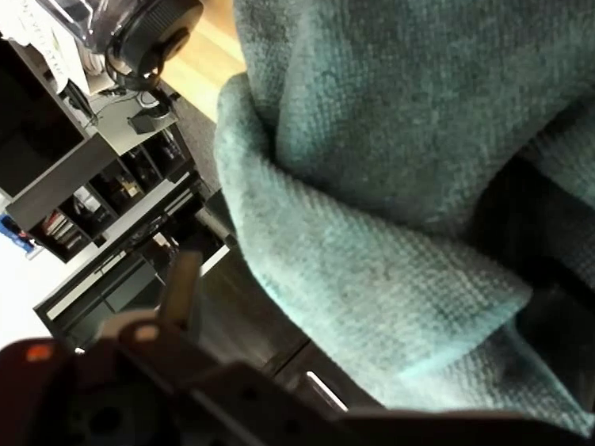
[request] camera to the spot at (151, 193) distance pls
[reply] About 599 centimeters from the camera.
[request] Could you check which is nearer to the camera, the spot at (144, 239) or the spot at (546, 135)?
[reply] That would be the spot at (546, 135).
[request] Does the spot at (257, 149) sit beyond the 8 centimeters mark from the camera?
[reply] Yes.
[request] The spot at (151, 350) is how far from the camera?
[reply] Maybe 11 centimeters.
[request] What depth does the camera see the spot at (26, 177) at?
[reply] Its depth is about 464 centimeters.
